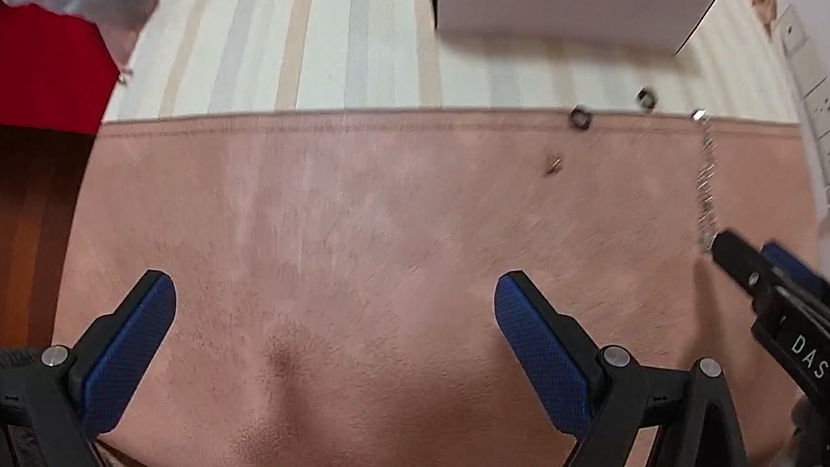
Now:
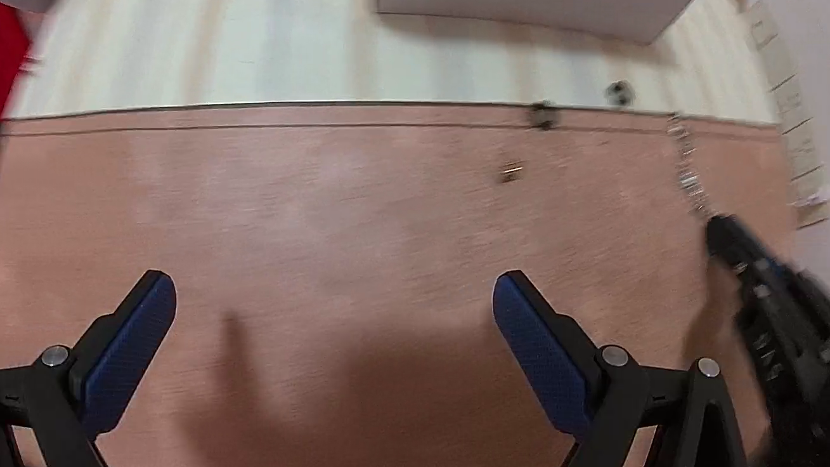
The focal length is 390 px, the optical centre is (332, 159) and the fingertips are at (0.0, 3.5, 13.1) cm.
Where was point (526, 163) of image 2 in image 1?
[565, 160]
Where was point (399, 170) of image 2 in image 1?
[458, 165]
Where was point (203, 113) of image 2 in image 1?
[291, 117]
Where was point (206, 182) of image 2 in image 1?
[293, 178]
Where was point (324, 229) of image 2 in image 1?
[393, 215]
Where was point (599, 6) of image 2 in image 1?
[626, 22]
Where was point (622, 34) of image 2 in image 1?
[649, 47]
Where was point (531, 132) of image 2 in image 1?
[569, 133]
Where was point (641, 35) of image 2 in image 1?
[666, 47]
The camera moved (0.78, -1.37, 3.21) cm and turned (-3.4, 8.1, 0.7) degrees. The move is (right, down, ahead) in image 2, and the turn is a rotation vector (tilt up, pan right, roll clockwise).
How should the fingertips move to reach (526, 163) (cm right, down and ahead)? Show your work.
In image 1: (565, 160)
Lens distortion: too large to triangulate
Depth ≈ 15.8 cm
Right of the camera ≈ 8.6 cm
Down from the camera ≈ 0.2 cm
From the fingertips = (right, down, depth) - fingertips = (8.6, 0.2, 15.8) - (0.0, 3.5, 13.1) = (8.6, -3.3, 2.7) cm
Between the fingers? no
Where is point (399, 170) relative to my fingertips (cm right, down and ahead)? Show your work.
In image 1: (458, 165)
Lens distortion: small
Without the rotation = (458, 165) rotated by (3.4, -8.1, -0.7) degrees = (399, 141)
Shift in y = 141 - 170 = -29 px
Pixels from centre = 141 - 159 = -18 px
Depth = (focal length * move down - pixels from centre * move ahead) / shift = (390 * (-1.37) - (-18) * 3.21) / (-29) = (-534.3 - (-57.78)) / (-29) = -476.52 / (-29) = 16.4 cm
Right of the camera = (x - centre x) * depth / focal length = (399 - 332) * 16.4 / 390 = 2.8 cm
Down from the camera = (y - centre y) * depth / focal length = (170 - 159) * 16.4 / 390 = 0.5 cm
From the fingertips = (right, down, depth) - fingertips = (2.8, 0.5, 16.4) - (0.0, 3.5, 13.1) = (2.8, -3.0, 3.3) cm
Between the fingers? no
